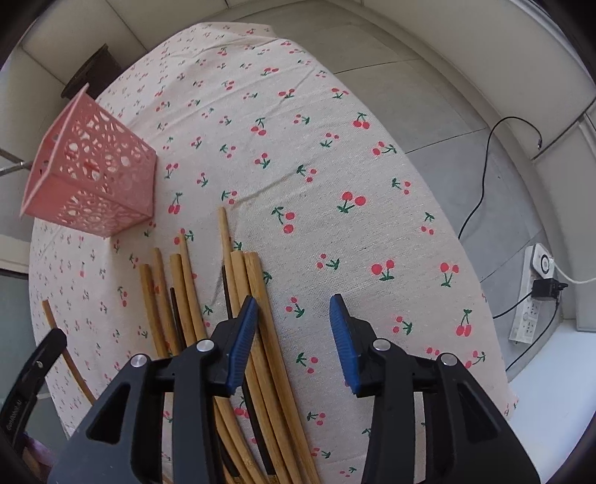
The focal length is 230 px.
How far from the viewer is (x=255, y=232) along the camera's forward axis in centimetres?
14.1

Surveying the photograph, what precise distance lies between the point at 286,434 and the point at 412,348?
9.6cm

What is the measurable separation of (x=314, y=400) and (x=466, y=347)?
0.334ft

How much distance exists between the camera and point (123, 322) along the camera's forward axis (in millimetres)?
147

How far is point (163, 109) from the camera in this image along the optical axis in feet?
0.589

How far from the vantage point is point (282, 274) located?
133 millimetres

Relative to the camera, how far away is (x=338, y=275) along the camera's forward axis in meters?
0.128

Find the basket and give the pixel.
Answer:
[92, 178]

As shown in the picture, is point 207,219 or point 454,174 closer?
point 207,219

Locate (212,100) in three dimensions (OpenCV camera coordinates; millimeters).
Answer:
(-75, -135, 172)

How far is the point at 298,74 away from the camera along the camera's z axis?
0.533 ft

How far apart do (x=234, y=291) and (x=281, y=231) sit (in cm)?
4.6

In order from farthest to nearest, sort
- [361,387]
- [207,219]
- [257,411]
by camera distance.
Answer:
[207,219]
[257,411]
[361,387]

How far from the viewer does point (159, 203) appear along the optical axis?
159 mm

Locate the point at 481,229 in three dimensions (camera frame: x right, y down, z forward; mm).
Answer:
(378, -33, 347)

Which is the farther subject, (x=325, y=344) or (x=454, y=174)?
(x=454, y=174)

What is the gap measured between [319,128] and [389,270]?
0.107m

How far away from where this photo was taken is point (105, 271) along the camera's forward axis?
0.160 meters
